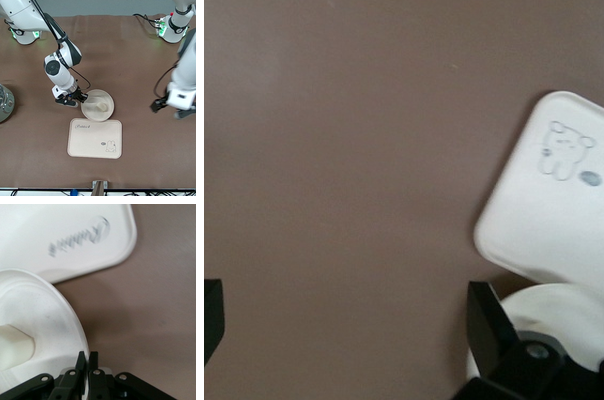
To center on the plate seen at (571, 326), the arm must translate right.
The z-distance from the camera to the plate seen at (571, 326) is 498 mm.
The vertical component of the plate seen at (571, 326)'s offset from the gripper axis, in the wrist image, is 182 mm down.
